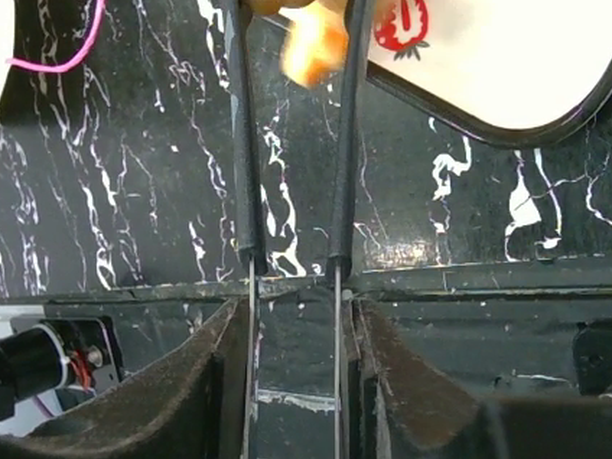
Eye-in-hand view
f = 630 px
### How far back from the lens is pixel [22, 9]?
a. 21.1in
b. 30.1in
a

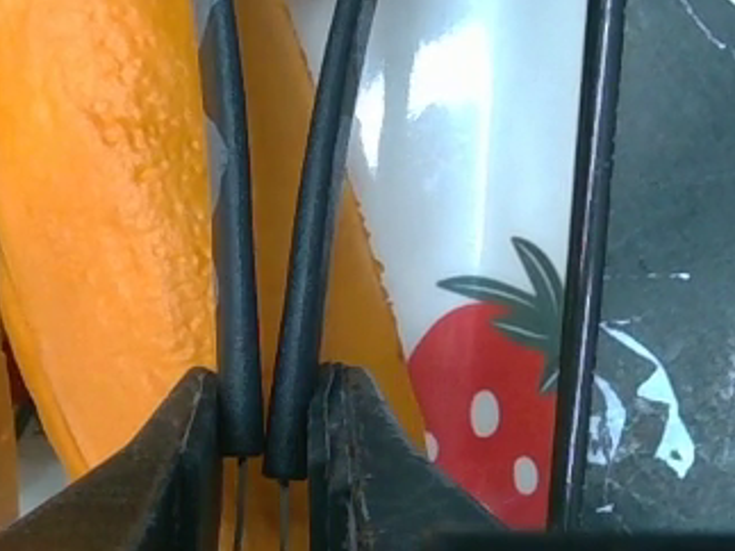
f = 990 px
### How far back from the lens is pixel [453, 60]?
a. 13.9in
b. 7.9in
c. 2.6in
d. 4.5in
b

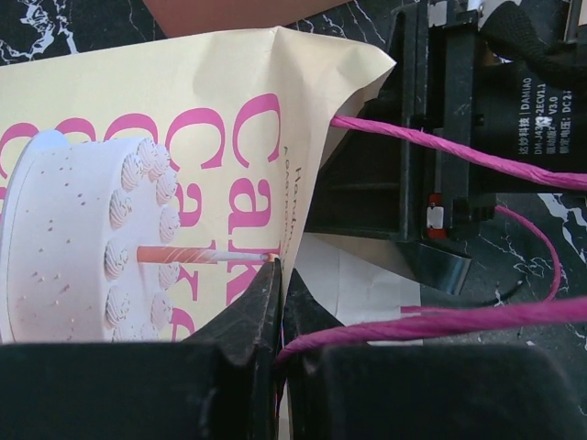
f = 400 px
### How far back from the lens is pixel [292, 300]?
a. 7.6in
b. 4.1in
b

